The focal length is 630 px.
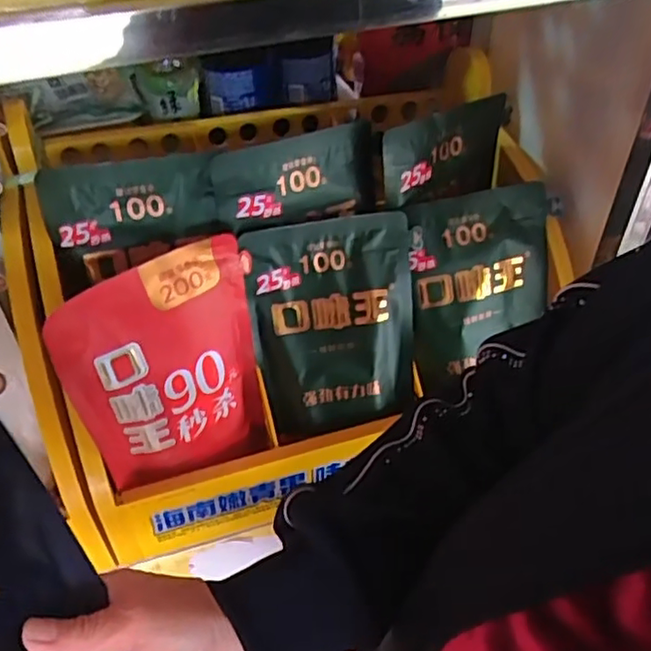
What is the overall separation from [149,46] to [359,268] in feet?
1.00

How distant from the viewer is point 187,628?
285 mm

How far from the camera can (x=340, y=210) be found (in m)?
0.61

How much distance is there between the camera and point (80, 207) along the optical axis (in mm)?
520

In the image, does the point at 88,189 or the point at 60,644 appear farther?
the point at 88,189

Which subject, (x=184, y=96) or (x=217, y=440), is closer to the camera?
(x=217, y=440)

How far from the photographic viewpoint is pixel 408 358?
0.62 meters

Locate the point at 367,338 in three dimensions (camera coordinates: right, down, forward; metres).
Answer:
(0.040, 0.013, 0.601)

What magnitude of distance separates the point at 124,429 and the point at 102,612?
0.788ft

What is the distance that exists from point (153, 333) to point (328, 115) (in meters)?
0.35

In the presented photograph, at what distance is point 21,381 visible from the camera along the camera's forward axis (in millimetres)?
531

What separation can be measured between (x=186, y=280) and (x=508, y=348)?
261 millimetres

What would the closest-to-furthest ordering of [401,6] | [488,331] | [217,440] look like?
[401,6]
[217,440]
[488,331]

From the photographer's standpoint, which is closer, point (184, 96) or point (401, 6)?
point (401, 6)

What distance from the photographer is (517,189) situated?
62.4 centimetres

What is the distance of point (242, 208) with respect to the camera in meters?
0.55

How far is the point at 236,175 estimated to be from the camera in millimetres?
539

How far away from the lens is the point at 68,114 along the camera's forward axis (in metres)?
0.70

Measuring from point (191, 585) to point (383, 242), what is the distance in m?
0.38

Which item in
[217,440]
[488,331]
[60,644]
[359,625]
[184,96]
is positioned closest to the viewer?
[60,644]

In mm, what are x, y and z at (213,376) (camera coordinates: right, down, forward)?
(-97, 45, 540)

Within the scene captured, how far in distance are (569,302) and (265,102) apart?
52.9cm

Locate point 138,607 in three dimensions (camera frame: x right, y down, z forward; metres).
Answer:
(-0.089, 0.135, 0.285)
